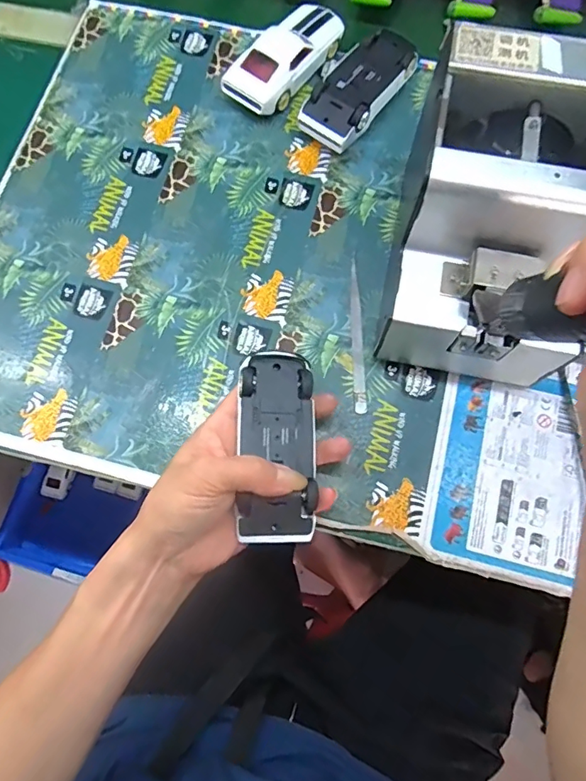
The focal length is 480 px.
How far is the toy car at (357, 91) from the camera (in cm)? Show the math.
Opposite edges: (401, 36), (315, 139)
True size ≈ 12.3 cm
Size in pixels = sqrt((401 - 315)^2 + (139 - 36)^2) = 134 px
Distance from the camera = focal length * true size / size in pixels = 480 * 12.3 / 134 = 44.1 cm
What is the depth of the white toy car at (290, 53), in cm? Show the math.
Opposite edges: (329, 8), (241, 106)
True size ≈ 12.3 cm
Size in pixels = sqrt((329 - 241)^2 + (106 - 8)^2) = 132 px
Distance from the camera = focal length * true size / size in pixels = 480 * 12.3 / 132 = 44.7 cm
